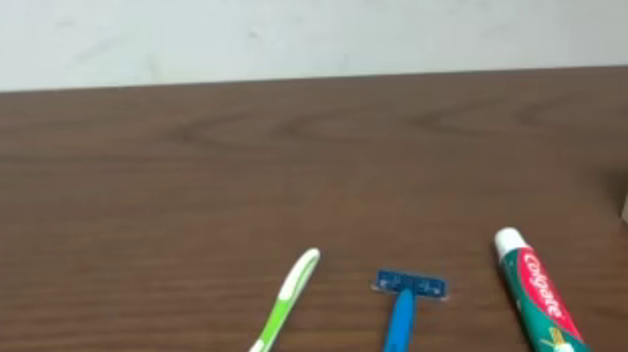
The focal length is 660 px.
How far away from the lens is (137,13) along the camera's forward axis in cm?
57.7

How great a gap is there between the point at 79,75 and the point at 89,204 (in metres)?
0.20

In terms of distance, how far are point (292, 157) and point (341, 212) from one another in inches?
3.13

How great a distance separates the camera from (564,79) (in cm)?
62.1

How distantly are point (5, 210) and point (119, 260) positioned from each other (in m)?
0.10

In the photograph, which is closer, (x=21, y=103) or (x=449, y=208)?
(x=449, y=208)

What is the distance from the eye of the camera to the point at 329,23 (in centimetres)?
59.8

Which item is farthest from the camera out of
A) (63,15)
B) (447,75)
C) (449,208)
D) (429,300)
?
(447,75)

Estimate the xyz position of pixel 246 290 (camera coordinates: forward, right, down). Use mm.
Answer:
(371, -37, 64)

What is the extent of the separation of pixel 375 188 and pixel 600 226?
0.507 ft

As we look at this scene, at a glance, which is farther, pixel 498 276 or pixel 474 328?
pixel 498 276

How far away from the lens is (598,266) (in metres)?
0.38

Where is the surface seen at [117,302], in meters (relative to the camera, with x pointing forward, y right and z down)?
(0.367, -0.106, 0.069)

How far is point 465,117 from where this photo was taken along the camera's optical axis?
55.0 cm

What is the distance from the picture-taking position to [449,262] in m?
0.39

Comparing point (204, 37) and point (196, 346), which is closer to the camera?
point (196, 346)

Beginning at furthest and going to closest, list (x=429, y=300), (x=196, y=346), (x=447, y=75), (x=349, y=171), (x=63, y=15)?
(x=447, y=75)
(x=63, y=15)
(x=349, y=171)
(x=429, y=300)
(x=196, y=346)

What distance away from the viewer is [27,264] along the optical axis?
39.7cm

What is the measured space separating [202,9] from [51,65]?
0.461 feet

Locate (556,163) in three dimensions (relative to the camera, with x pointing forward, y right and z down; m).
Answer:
(0.485, 0.186, -0.009)

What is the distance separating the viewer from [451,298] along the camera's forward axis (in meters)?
0.36

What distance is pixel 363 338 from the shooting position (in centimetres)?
33.7

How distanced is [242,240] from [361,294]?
0.09 metres
